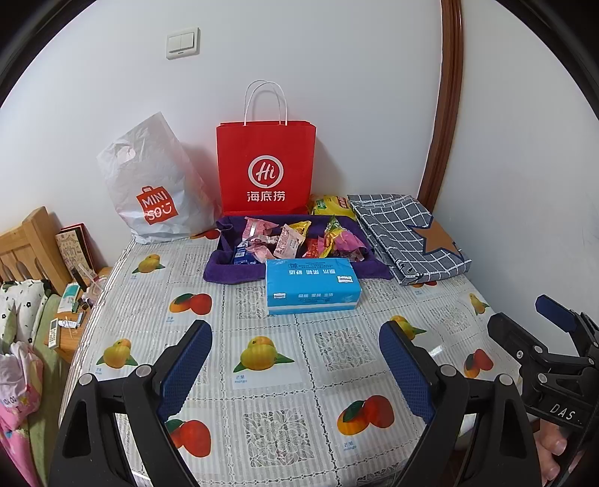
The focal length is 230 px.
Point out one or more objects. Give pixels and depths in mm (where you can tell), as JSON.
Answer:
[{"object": "remote", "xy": [54, 332]}, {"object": "bench", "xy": [262, 420], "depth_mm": 240}, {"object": "folded grey check cloth", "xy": [408, 240], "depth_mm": 561}]

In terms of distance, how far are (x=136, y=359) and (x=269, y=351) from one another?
0.723 ft

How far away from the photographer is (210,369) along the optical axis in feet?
0.943

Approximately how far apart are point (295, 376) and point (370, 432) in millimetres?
133

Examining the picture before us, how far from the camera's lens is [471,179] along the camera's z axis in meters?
0.530

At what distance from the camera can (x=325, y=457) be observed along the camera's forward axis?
7.94 inches

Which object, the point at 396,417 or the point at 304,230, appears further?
the point at 304,230

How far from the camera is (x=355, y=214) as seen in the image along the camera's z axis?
2.091ft

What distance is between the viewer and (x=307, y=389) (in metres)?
0.279

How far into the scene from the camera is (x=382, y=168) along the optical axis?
677 mm

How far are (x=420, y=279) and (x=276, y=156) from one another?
16.83 inches

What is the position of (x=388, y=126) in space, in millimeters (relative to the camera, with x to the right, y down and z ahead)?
(288, -417, 584)

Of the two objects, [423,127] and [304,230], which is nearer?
[304,230]

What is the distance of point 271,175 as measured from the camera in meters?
0.529

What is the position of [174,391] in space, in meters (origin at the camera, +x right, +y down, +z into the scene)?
(-0.045, 0.049, 0.067)

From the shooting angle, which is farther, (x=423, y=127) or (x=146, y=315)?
(x=423, y=127)

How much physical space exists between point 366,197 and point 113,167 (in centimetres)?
69.7

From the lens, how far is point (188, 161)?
1.568 feet
